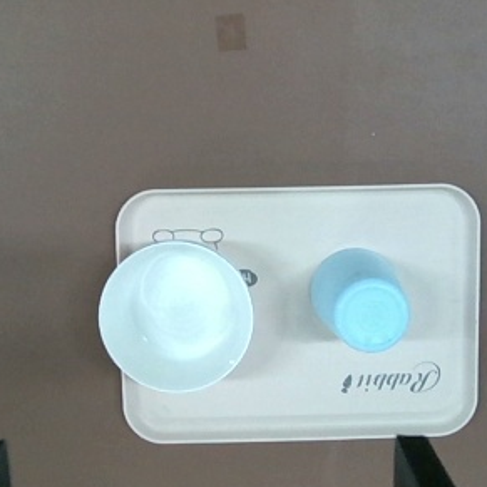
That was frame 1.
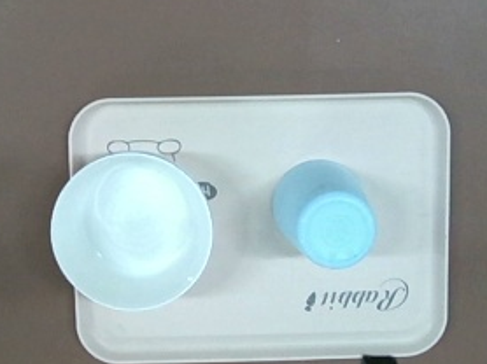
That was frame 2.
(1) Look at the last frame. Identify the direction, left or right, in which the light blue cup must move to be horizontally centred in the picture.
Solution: left
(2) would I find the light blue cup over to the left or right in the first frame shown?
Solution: right
